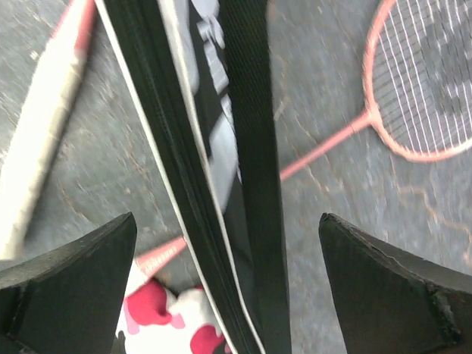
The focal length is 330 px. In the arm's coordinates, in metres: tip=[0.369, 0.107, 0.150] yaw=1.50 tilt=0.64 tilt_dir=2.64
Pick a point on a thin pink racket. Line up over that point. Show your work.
Thin pink racket: pixel (458, 56)
Spot straight below the gripper: (179, 153)
Error right in the picture ~ 0.274 m
Error up in the picture ~ 0.082 m
Picture right, in the arm's axes = (cos(yaw), sin(yaw)) = (cos(1.50), sin(1.50)) = (0.071, 0.997)
Picture up, in the arm's axes = (-sin(yaw), cos(yaw)) = (-0.997, 0.071)
Move = error right * picture right + error up * picture up = 0.274 * (0.071, 0.997) + 0.082 * (-0.997, 0.071) = (-0.062, 0.279) m
Target = tip + move = (0.369, 0.107) + (-0.062, 0.279) = (0.307, 0.386) m
Distance to move = sqrt((-0.062)**2 + 0.279**2) = 0.286 m
Lined up already (within 0.02 m)? 0.286 >= 0.02, so no
